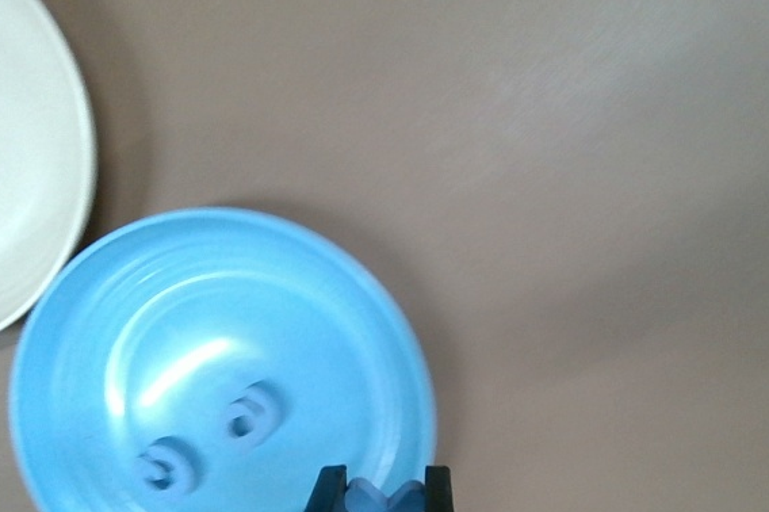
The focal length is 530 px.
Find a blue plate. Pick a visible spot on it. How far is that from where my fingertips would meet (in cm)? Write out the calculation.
Where the fingertips would meet: pixel (384, 495), depth: about 16.4 cm
Blue plate: pixel (213, 356), depth: about 26.0 cm
Forward = object depth - fingertip depth = 26.0 - 16.4 = 9.6 cm
Right of the fingertips: about -9.1 cm
Down from the fingertips: about -3.4 cm
Distance = sqrt(forward^2 + right^2 + down^2) = sqrt(9.6^2 + (-9.1)^2 + (-3.4)^2) = 13.7 cm
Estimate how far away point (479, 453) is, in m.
0.27
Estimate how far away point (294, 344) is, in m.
0.26
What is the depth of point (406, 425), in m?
0.25
